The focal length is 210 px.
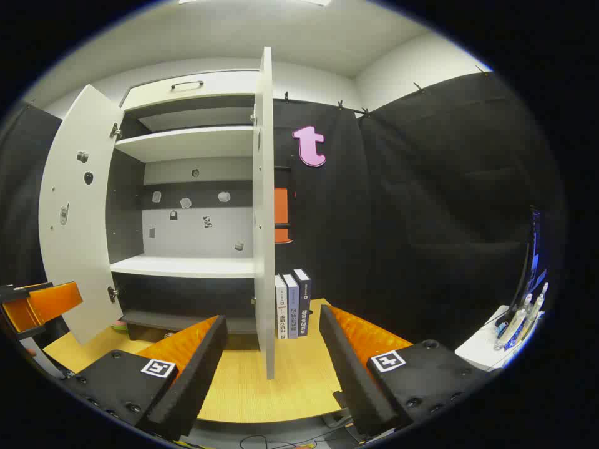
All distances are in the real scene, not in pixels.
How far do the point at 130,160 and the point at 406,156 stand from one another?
4.408 ft

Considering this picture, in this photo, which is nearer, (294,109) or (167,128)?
(167,128)

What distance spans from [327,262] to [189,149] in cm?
92.8

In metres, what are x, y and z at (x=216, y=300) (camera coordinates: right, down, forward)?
(-0.337, 0.365, 0.721)

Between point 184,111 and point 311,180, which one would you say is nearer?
point 184,111

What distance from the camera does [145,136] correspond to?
43.3cm

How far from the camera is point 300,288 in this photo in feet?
2.172

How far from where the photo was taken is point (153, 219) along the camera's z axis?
2.209 feet

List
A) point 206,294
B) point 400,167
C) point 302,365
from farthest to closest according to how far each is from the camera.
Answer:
point 400,167 > point 206,294 > point 302,365

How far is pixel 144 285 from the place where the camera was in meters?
0.631

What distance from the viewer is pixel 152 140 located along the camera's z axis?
0.461 m

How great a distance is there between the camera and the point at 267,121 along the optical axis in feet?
0.869

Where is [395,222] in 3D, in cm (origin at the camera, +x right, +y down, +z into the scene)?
(55.1, -1.7, 103.9)

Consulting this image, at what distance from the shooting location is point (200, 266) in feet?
1.771

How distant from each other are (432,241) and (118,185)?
1393 mm

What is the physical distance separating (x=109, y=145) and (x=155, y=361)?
70.1 cm

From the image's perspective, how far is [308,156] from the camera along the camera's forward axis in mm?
1065

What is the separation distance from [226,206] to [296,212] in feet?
1.284

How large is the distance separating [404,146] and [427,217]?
1.543 feet

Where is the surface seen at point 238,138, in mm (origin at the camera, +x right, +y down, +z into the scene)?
(-190, -326, 583)

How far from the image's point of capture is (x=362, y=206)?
3.733 ft

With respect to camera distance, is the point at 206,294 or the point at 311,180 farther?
the point at 311,180

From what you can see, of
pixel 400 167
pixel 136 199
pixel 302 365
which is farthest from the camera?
pixel 400 167
